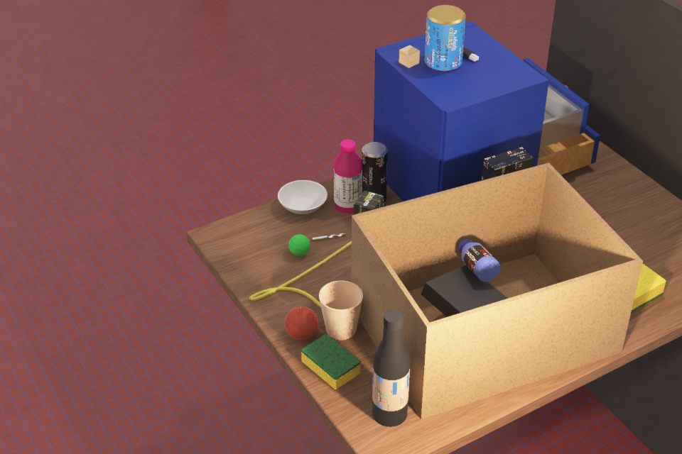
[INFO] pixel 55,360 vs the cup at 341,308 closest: The cup at 341,308.
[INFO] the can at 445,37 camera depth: 6.8 feet.
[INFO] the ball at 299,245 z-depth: 7.0 feet.
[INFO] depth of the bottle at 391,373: 5.7 feet.
